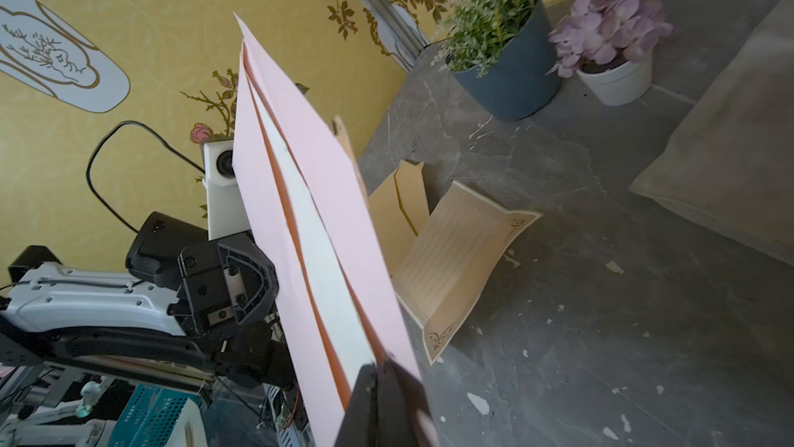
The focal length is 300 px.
The lateral correction needed for the lined tan sheet at (457,262) is to the right.
Moving straight along its axis, the tool tip reaches the level of the lined tan sheet at (457,262) after 27.9 centimeters.
